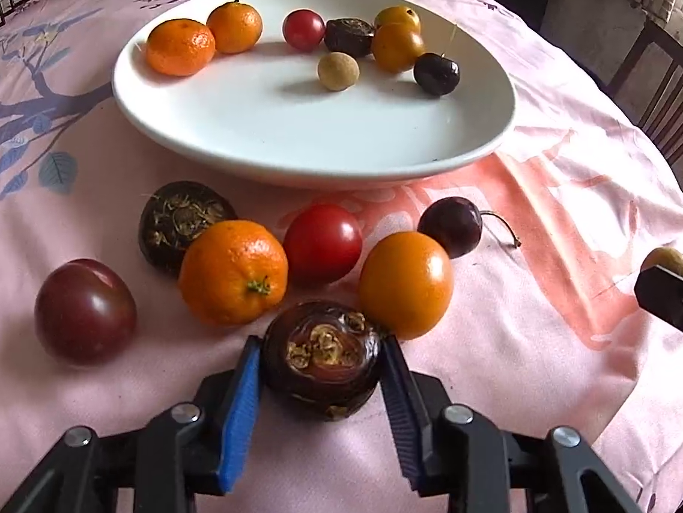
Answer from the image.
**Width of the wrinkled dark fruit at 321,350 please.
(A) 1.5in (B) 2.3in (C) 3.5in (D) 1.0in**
A

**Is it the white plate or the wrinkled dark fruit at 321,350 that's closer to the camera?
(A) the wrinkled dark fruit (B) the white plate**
A

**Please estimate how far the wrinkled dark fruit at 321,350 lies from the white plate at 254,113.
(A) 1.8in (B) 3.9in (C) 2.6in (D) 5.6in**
D

